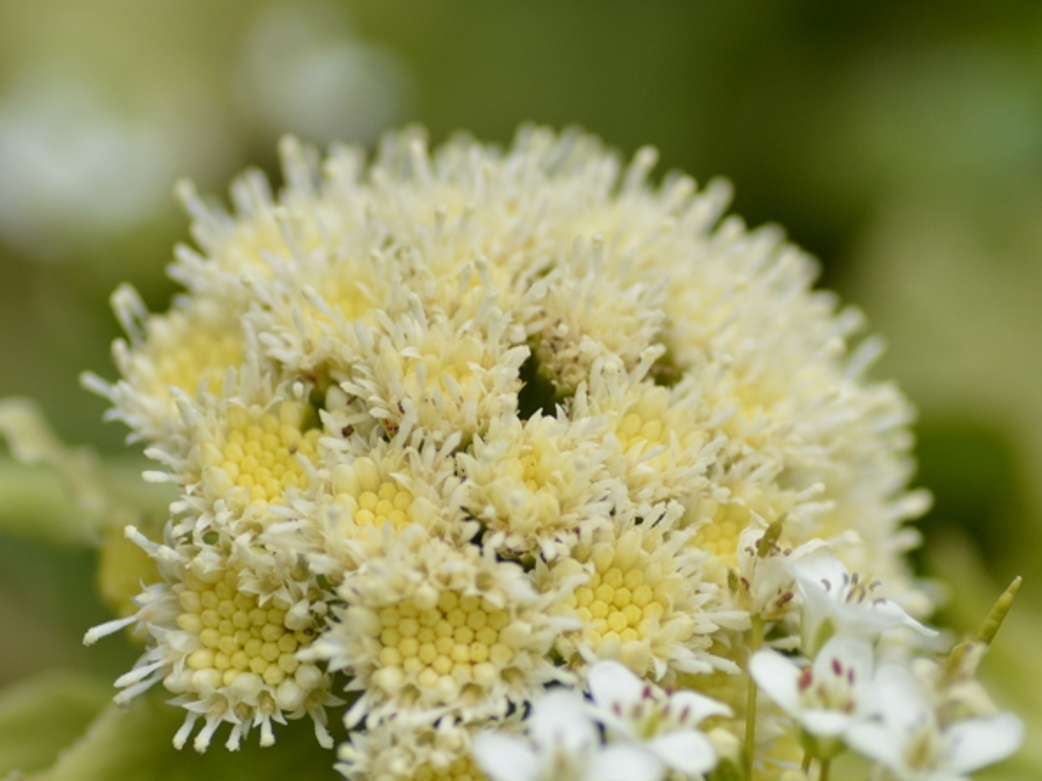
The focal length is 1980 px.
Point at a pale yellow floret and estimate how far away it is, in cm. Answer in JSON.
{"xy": [442, 633], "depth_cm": 9.2}
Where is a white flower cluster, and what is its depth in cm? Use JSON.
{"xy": [491, 482], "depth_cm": 9.4}
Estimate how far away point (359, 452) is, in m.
0.096
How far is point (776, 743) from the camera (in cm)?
10.1
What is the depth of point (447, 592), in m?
0.092
